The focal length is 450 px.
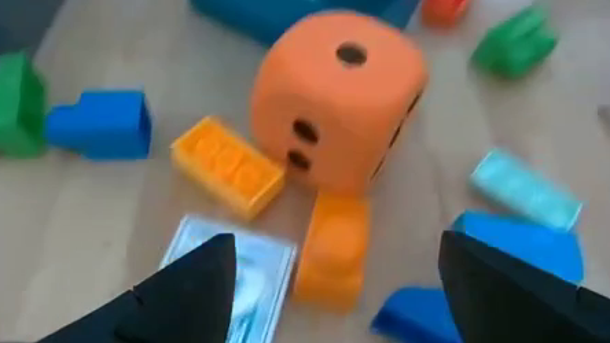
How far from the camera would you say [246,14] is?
0.343 meters

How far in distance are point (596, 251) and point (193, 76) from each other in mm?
296

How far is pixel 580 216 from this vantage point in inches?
11.44

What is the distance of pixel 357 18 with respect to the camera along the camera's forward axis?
0.843ft

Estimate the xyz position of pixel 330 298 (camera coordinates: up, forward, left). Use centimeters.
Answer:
(-6.3, 22.2, -1.2)

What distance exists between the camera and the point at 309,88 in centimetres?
22.4

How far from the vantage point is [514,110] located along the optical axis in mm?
342

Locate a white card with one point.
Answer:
[242,281]

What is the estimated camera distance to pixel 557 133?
33.1 cm

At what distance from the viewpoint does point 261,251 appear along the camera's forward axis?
0.235 metres

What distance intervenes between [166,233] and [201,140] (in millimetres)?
59

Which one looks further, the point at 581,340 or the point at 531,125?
the point at 531,125

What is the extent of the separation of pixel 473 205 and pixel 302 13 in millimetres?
172

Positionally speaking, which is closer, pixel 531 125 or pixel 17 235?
pixel 17 235

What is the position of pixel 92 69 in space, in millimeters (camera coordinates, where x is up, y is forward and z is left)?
(77, 328, 159)

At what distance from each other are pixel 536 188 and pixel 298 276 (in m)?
0.169

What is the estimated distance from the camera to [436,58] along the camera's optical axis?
1.210 feet

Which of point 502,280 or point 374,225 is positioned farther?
point 374,225
